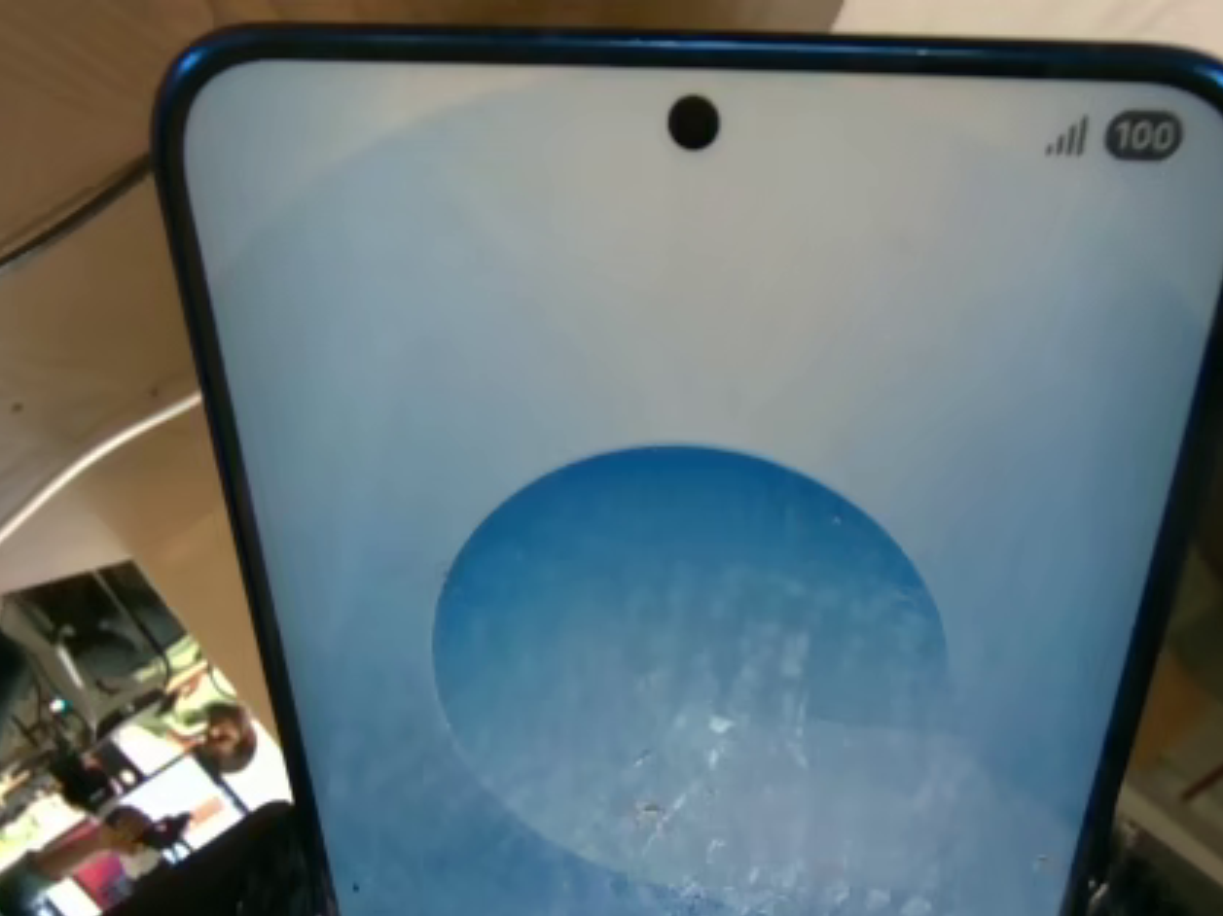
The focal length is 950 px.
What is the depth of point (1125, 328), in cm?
6.8
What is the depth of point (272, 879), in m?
0.08
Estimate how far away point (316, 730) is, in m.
0.09
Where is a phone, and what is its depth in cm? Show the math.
Pixel: (719, 331)
Opposite edges: (236, 536), (1182, 545)
Size in the image = √((1182 − 236)² + (545 − 536)²) = 946 px
Physical size ≈ 7.5 cm
Depth = focal length × physical size / size in the image = 950 × 7.5 / 946 = 7.5 cm
